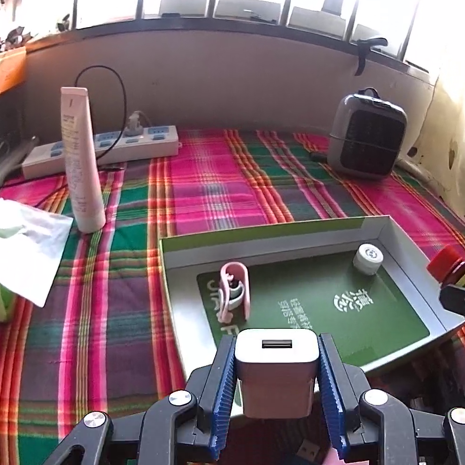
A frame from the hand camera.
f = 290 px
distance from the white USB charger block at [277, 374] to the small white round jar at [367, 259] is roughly 19.1 cm
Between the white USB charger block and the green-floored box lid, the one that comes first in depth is the white USB charger block.
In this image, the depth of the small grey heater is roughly 39.0 cm.
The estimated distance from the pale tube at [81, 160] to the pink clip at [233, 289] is 17.6 cm.
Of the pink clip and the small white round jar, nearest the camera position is the pink clip.
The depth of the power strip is 33.9 cm.
